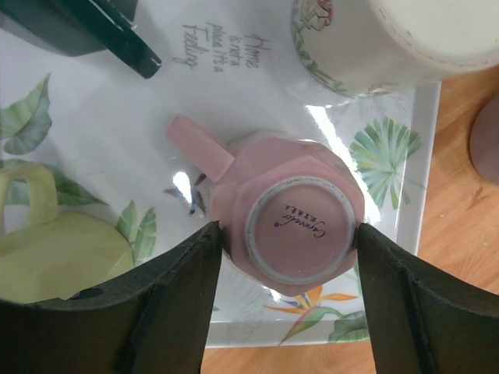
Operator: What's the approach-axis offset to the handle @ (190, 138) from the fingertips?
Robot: around 2.1 in
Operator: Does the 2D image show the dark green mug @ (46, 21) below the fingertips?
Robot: no
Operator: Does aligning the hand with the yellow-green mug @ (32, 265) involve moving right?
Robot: no
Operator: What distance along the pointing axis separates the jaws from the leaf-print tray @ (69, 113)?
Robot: around 3.8 in
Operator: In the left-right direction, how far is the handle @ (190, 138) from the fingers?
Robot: 2.1 in to the left
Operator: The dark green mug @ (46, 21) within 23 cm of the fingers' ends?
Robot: yes
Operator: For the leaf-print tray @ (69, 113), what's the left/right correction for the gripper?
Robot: 5.7 in to the left
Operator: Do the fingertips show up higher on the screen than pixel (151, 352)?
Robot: yes
